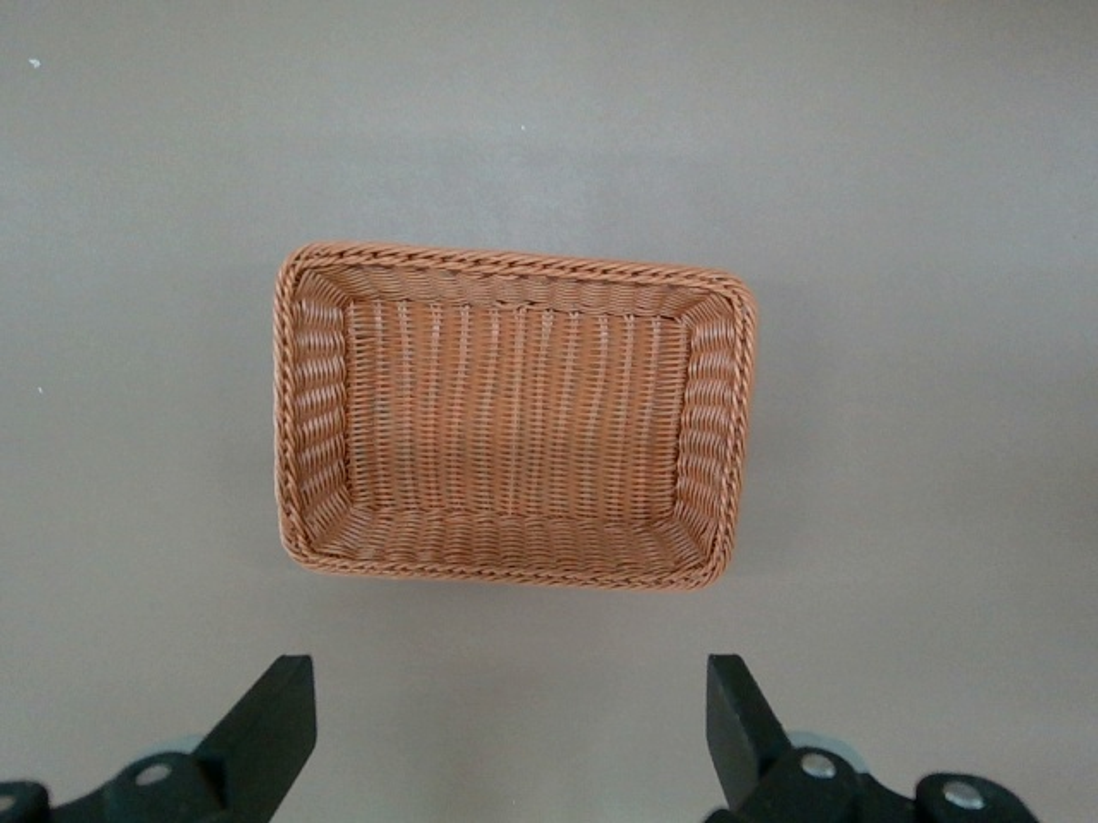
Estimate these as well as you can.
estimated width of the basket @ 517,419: 9.4 inches
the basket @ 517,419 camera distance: 21.3 inches
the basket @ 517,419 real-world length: 13.4 inches
